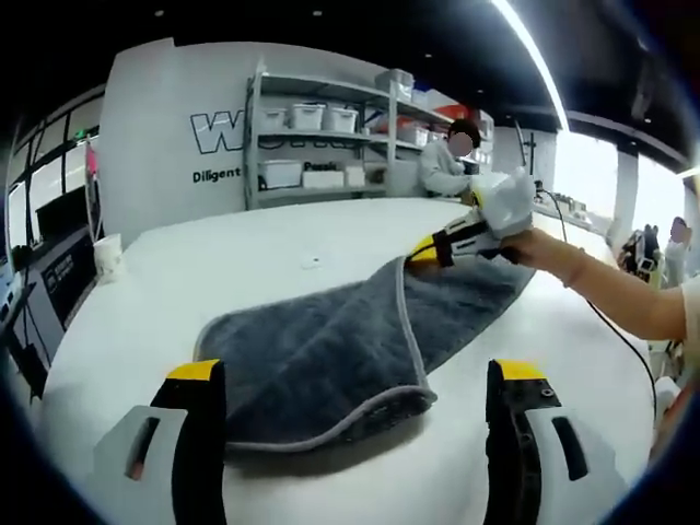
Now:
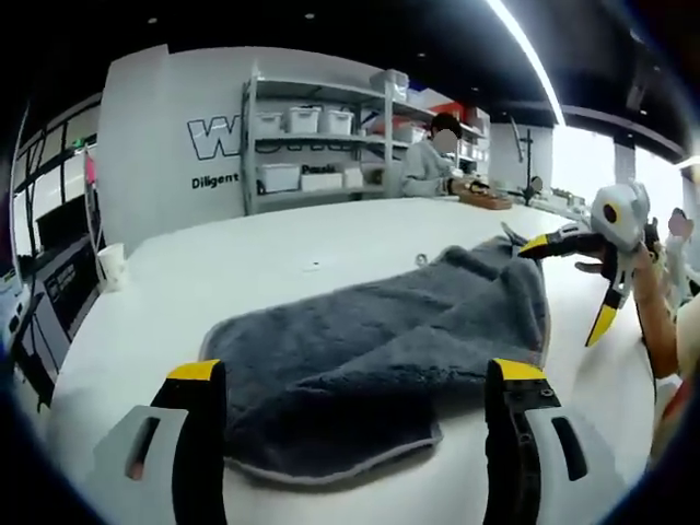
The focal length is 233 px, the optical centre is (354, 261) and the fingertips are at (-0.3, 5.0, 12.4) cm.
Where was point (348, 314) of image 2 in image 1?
[347, 312]
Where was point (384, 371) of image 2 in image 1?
[379, 369]
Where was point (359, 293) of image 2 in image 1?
[358, 291]
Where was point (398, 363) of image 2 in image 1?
[394, 362]
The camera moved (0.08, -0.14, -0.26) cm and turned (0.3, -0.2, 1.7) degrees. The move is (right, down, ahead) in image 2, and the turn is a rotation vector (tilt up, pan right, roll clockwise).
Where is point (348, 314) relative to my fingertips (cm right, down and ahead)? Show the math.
Match in image 1: (347, 312)
Lens distortion: small
With the camera's turn undone = (347, 312) rotated by (-0.3, 0.2, -1.7) degrees = (349, 313)
Parallax in x = 349 - 348 = 1 px, too small to triangulate
Depth by eye ~ 26.0 cm
Right of the camera = (x - centre x) * depth / focal length = (348 - 354) * 26.0 / 233 = -0.7 cm
Down from the camera = (y - centre y) * depth / focal length = (314 - 261) * 26.0 / 233 = 5.9 cm
Offset = (right, down, depth) - fingertips = (-0.7, 5.9, 26.0) - (-0.3, 5.0, 12.4) = (-0.4, 0.9, 13.6) cm
Between the fingers? no
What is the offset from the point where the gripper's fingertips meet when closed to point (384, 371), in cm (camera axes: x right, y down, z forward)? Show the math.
Match in image 1: (379, 369)
Lens distortion: small
With the camera's turn undone = (379, 369) rotated by (-0.3, 0.2, -1.7) degrees = (383, 370)
Parallax in x = 383 - 384 = -1 px, too small to triangulate
Depth by eye ~ 13.2 cm
Right of the camera ~ 1.9 cm
Down from the camera ~ 6.8 cm
Offset = (right, down, depth) - fingertips = (1.9, 6.8, 13.2) - (-0.3, 5.0, 12.4) = (2.2, 1.8, 0.8) cm
Between the fingers? maybe
